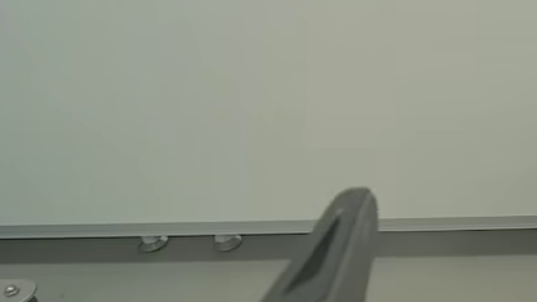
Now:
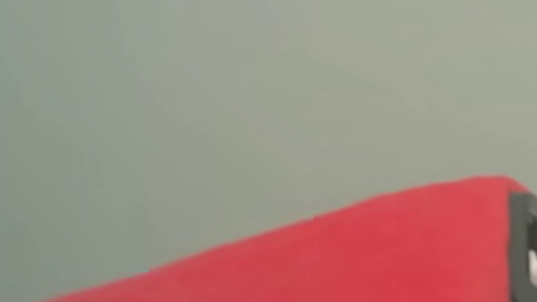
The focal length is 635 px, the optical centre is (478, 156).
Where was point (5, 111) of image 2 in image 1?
[59, 17]
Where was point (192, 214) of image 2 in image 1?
[253, 81]
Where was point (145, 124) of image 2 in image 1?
[188, 1]
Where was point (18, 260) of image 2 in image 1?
[109, 158]
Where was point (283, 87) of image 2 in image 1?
out of view
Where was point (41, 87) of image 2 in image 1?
out of view
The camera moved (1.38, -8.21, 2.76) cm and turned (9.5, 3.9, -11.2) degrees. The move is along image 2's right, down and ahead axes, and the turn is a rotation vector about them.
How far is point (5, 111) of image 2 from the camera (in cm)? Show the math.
In image 1: (59, 17)
Lens distortion: too large to triangulate
Estimated depth ≈ 63.5 cm
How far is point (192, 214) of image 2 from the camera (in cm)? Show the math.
In image 1: (253, 81)
Lens distortion: small
Corrected for the turn = (253, 81) rotated by (-9.5, -3.9, 11.2) degrees = (215, 138)
Disparity in y = 138 − 214 = -76 px
Pixels from centre = 138 − 156 = -18 px
Depth = (focal length × move down − pixels from centre × move ahead) ÷ disparity = (635 × (-8.21) − (-18) × 2.76) ÷ (-76) = (-5213.35 − (-49.68)) ÷ (-76) = -5163.67 ÷ (-76) = 67.9 cm
